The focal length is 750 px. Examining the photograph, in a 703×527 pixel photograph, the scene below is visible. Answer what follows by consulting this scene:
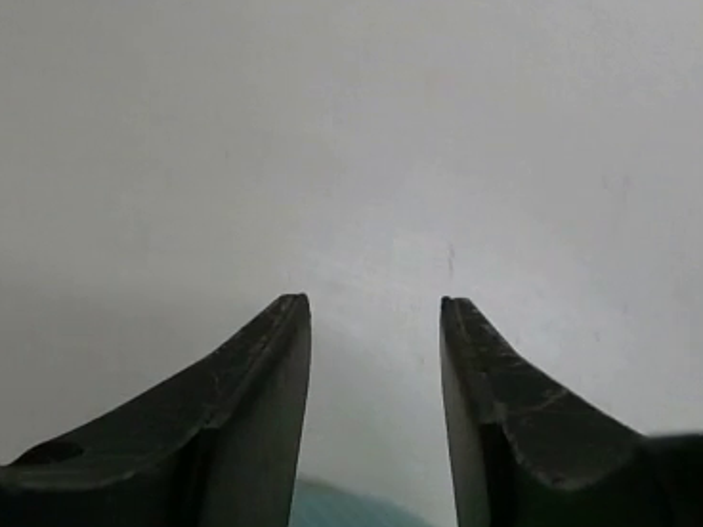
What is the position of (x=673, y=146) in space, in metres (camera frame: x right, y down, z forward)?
(0.154, -0.056, 0.344)

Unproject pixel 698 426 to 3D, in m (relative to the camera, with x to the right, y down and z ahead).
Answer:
(0.164, 0.077, 0.346)

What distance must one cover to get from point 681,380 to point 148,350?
23.9 centimetres

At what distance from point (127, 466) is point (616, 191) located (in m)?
0.304

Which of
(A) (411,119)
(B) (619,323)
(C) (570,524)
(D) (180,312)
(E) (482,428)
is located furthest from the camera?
(B) (619,323)

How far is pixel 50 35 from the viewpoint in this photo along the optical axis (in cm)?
27.0

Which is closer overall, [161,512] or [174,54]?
[161,512]

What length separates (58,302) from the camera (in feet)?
0.885

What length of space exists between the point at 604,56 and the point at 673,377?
153 mm

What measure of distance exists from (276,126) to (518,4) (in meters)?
0.124

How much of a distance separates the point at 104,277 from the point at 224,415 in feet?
0.649

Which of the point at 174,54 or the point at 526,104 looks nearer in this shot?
the point at 174,54

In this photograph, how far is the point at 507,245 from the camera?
0.319 m

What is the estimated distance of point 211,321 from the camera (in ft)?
0.931

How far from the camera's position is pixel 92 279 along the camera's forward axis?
273 mm

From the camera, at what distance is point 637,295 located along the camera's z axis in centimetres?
33.7

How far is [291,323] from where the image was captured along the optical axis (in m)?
0.137

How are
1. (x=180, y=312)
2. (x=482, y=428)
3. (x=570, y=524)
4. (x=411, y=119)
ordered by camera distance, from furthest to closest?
(x=411, y=119) → (x=180, y=312) → (x=482, y=428) → (x=570, y=524)

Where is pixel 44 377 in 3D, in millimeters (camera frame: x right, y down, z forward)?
(-106, 39, 268)

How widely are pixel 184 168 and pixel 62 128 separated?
4.4 centimetres

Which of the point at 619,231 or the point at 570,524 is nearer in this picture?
the point at 570,524

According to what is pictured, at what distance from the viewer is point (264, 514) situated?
114 millimetres

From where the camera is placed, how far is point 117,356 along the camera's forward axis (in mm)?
275
